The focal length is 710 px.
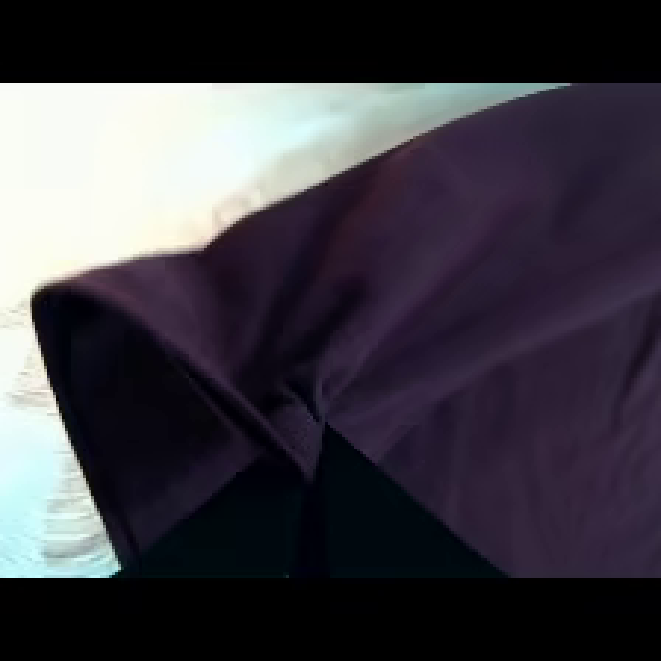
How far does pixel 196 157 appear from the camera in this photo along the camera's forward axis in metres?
0.223

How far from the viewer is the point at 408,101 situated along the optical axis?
26.4 cm

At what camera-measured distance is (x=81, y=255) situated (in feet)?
0.687

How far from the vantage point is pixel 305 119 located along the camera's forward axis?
242mm

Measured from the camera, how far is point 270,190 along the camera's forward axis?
239 millimetres

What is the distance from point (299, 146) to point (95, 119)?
0.069m

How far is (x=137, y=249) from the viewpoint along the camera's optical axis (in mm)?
218

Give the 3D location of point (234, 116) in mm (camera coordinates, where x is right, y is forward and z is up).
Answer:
(-24, 228, 73)

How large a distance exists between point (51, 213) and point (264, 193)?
0.229 feet

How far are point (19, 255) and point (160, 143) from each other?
2.13 inches

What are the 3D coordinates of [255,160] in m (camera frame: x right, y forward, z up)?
(-0.017, 0.234, 0.060)

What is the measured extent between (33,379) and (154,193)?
0.067 m

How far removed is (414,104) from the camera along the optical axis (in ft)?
0.870

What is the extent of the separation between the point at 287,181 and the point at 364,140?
35mm

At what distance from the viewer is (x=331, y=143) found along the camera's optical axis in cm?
24.9

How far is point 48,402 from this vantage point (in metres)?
0.213

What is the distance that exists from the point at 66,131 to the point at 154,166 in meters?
0.027

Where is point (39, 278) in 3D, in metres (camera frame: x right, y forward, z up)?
(-0.077, 0.204, 0.018)
